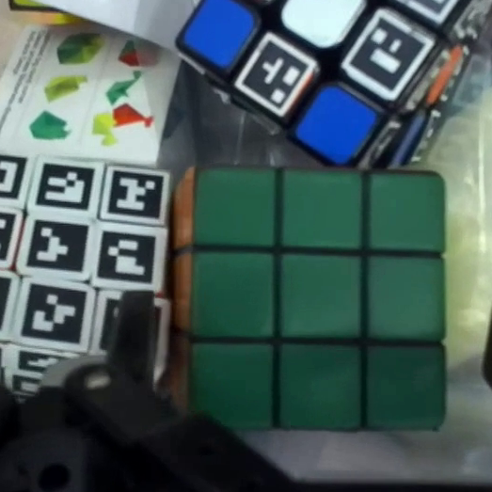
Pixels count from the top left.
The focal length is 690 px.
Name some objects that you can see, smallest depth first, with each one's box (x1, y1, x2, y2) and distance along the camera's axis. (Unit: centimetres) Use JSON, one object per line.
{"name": "green puzzle cube", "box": [173, 167, 446, 430], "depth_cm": 14.1}
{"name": "white marker cube", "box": [15, 278, 96, 355], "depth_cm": 16.5}
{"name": "white marker cube", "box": [91, 222, 167, 293], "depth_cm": 16.9}
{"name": "white marker cube", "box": [17, 213, 99, 281], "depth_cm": 17.3}
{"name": "white marker cube", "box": [99, 166, 170, 227], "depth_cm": 17.8}
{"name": "white marker cube", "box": [27, 157, 103, 218], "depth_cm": 18.2}
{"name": "clear plastic bag", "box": [158, 62, 317, 179], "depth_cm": 20.1}

